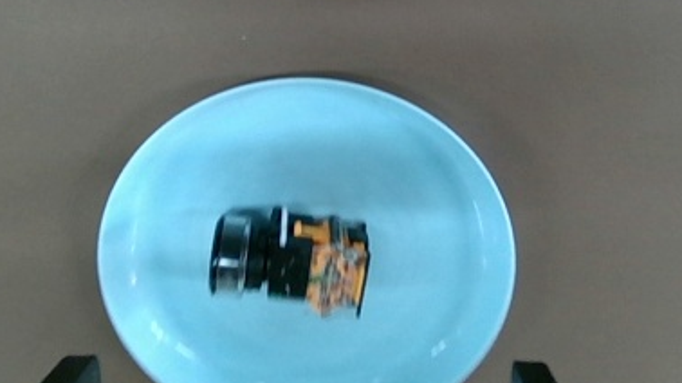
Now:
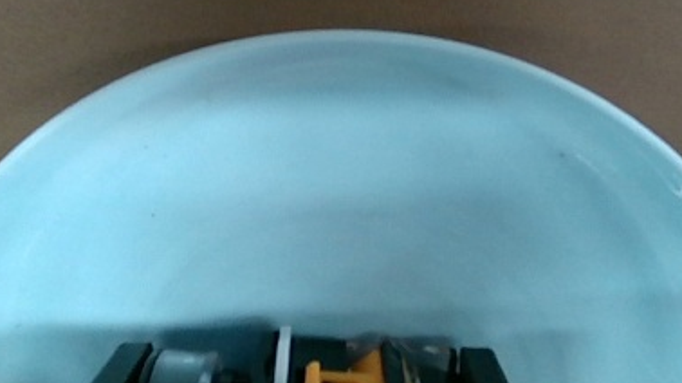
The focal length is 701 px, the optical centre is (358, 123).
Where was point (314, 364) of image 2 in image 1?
[299, 221]
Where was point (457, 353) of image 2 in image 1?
[360, 223]
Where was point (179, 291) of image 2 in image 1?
[227, 193]
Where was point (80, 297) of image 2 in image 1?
[180, 195]
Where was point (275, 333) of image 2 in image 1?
[272, 212]
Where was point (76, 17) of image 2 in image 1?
[180, 66]
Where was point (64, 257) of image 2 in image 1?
[173, 176]
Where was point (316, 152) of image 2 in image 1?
[291, 128]
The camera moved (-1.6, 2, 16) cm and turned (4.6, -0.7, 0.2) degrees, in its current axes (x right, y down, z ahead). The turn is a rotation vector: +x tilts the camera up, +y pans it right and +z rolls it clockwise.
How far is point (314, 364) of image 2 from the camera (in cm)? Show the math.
Match in image 1: (299, 221)
Lens distortion: small
Corrected for the turn = (299, 221) rotated by (-4.6, 0.7, -0.2) degrees = (307, 279)
Parallax in y = 279 - 364 = -85 px
Pixels from centre = 279 - 123 = 156 px
Depth = (focal length * move down - pixels from centre * move ahead) / parallax = (701 * 2 - 156 * 16) / (-85) = (1402 - 2496) / (-85) = -1094 / (-85) = 12.9 cm
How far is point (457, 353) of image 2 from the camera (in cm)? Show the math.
Match in image 1: (360, 223)
Lens distortion: small
Corrected for the turn = (360, 223) rotated by (-4.6, 0.7, -0.2) degrees = (369, 281)
Parallax in x = 369 - 457 = -88 px
Pixels from centre = 369 - 358 = 11 px
Depth = (focal length * move right - pixels from centre * move ahead) / parallax = (701 * (-1.6) - 11 * 16) / (-88) = (-1121.6 - 176) / (-88) = -1297.6 / (-88) = 14.7 cm
